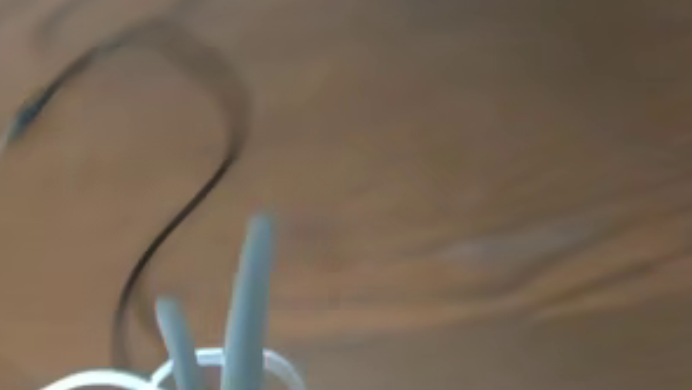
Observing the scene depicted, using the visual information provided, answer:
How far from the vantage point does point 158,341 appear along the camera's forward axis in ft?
1.544

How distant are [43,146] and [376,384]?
277 millimetres

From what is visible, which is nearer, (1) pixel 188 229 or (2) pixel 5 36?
(1) pixel 188 229

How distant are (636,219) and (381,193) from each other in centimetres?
14.5

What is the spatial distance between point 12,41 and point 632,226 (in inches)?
16.98

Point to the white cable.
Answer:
(296,388)

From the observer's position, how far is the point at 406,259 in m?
0.480

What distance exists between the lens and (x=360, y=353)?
466mm

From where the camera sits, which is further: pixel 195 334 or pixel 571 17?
pixel 571 17

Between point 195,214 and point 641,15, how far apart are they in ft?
0.984

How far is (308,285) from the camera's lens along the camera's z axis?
1.568ft

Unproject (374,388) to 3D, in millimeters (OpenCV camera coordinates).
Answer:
(15, 116, 460)

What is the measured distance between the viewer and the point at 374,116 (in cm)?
50.6

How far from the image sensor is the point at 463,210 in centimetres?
48.7

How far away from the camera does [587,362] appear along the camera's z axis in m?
0.461

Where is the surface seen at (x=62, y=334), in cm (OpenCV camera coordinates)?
(-18.7, 9.2, 47.5)

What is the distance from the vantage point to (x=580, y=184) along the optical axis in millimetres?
488
